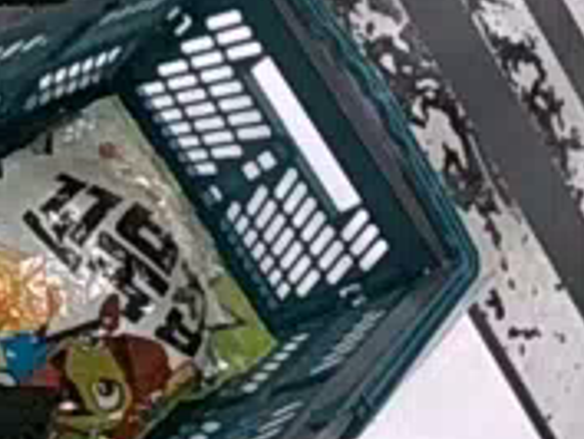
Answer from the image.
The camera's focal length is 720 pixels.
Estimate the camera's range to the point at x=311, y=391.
Approximately 0.301 m.
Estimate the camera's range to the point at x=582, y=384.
Approximately 1.989 m.
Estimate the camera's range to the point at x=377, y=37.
Approximately 1.905 m.
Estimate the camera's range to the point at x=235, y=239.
Approximately 0.429 m.
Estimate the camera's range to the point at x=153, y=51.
Approximately 0.403 m.
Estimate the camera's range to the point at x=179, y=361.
Approximately 0.351 m.
